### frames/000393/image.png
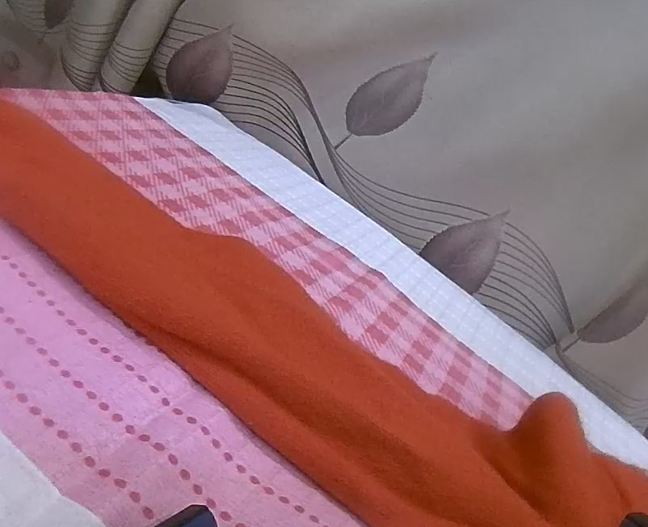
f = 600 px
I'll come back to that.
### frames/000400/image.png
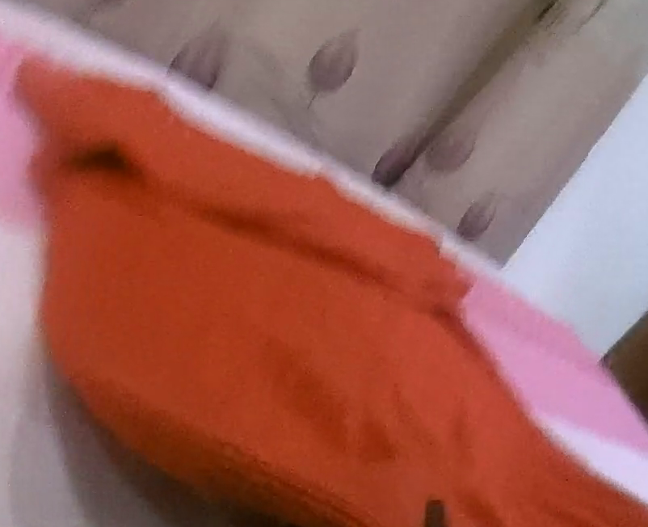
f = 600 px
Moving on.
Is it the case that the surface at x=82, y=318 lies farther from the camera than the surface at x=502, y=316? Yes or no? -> No.
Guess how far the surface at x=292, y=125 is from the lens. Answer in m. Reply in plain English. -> The surface at x=292, y=125 sits about 0.703 metres away.
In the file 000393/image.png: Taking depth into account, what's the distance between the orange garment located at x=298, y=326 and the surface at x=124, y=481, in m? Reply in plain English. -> approx 0.115 metres
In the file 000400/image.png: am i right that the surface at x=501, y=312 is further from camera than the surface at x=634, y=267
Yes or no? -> No.
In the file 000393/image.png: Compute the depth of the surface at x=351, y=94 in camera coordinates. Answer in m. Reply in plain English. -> Roughly 0.546 metres.
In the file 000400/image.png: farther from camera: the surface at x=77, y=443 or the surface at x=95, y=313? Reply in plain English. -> The surface at x=95, y=313 is further.
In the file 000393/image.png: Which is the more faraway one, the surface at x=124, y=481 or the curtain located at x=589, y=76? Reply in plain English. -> Probably the curtain located at x=589, y=76.
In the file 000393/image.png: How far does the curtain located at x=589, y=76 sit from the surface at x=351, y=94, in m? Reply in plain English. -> Straight line: 0.213 metres.
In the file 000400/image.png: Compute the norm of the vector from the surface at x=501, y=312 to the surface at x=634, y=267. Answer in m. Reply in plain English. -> 0.490 metres or so.
